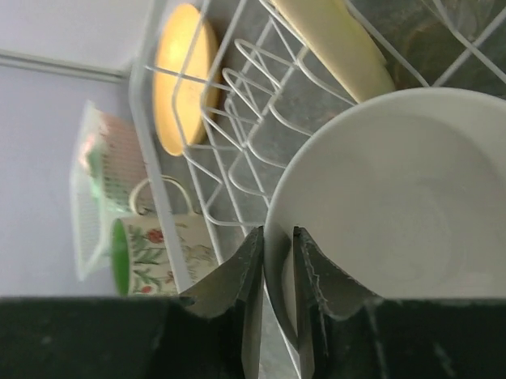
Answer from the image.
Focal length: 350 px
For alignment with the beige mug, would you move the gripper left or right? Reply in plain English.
In the photo, the beige mug is found to the left of the gripper.
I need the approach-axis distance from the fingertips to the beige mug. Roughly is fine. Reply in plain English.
Along the tool axis, the beige mug sits beyond the tool tip by 4 inches.
